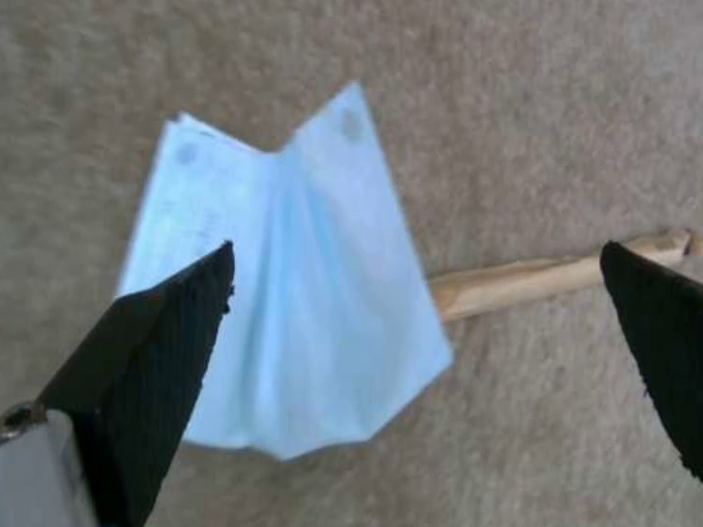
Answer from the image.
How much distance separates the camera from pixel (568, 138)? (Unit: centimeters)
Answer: 28.7cm, roughly.
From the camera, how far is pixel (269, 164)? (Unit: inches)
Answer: Maybe 8.4in.
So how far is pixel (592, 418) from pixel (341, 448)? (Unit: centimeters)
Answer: It comes to 14.9cm.
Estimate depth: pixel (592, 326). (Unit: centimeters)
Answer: Pixel (592, 326) sits about 26.2cm away.
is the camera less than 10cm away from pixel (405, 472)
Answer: No.
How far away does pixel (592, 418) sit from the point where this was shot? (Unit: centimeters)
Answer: 24.8cm from the camera.
